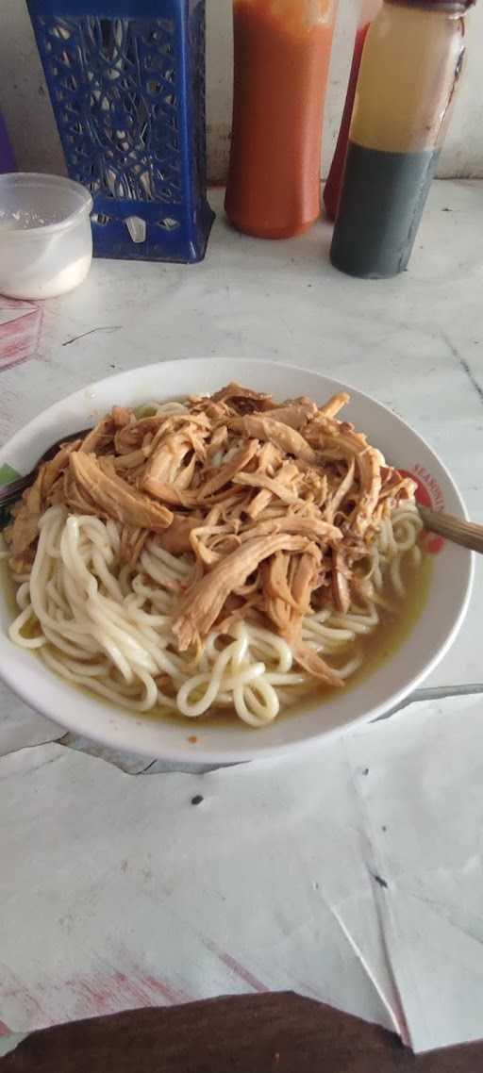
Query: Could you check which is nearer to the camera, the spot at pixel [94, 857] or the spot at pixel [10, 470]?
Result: the spot at pixel [94, 857]
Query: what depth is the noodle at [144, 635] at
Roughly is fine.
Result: 0.28 m
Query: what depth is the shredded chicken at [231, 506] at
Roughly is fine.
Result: 0.30 m
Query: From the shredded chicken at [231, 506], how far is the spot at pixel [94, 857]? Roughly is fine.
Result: 0.15 m
